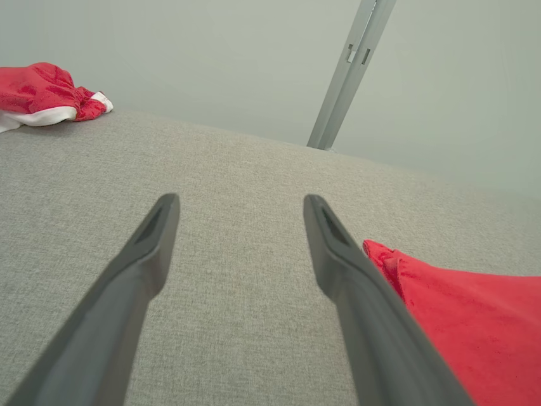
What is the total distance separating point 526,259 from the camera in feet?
1.23

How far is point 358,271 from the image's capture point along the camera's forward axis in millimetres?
86

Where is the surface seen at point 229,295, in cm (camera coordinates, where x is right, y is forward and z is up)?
(-2.8, 21.7, -6.5)

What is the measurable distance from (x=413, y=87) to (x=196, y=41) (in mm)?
501

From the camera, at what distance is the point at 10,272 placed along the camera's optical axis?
0.18m

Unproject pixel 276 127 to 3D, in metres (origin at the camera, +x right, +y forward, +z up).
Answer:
(0.015, 0.770, 0.189)

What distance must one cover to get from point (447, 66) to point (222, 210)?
0.69m

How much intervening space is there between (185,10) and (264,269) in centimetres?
58.1

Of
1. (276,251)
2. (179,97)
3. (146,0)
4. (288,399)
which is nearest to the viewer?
(288,399)

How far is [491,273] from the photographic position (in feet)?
1.08

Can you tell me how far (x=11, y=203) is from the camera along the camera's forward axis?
8.53 inches

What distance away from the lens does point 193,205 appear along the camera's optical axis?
276 millimetres

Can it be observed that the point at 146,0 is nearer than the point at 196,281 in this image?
No

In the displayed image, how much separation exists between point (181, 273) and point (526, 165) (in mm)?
1031

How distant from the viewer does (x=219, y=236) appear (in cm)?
25.5

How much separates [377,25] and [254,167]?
1.616ft

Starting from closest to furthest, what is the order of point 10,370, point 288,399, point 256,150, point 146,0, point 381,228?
point 10,370 < point 288,399 < point 381,228 < point 256,150 < point 146,0

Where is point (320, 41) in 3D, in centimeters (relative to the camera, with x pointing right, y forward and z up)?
(10.8, 65.8, 34.5)

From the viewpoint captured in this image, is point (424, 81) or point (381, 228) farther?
point (424, 81)

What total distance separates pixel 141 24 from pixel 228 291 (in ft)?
2.01

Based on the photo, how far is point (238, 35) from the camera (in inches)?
24.81

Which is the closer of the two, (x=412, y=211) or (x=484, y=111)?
(x=412, y=211)

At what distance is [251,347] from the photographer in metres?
0.20
